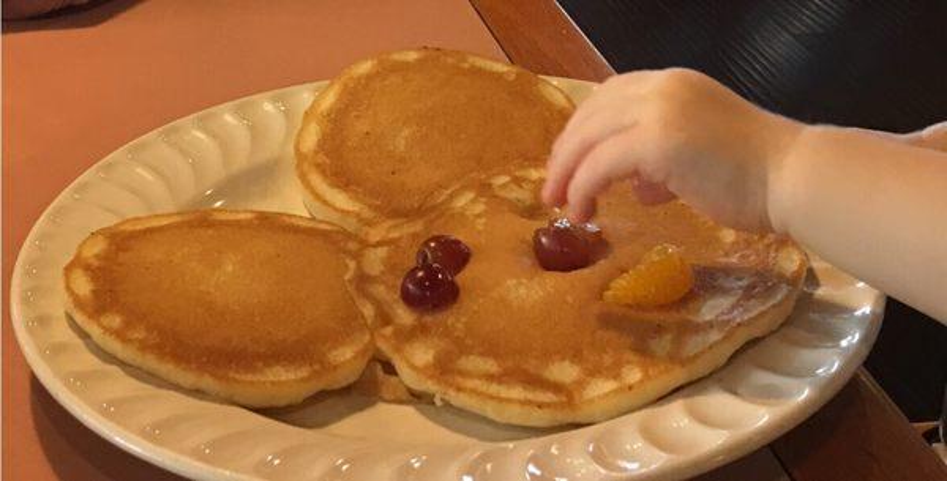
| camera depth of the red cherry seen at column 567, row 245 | 55.8 centimetres. |
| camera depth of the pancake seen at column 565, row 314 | 53.8 centimetres. |
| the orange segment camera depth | 53.8 centimetres. |
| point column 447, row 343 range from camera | 53.9 centimetres. |
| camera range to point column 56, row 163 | 65.8 centimetres. |
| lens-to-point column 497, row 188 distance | 60.4 centimetres. |
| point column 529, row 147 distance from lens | 64.2 centimetres. |
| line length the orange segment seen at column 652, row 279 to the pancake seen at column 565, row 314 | 2.9 centimetres. |
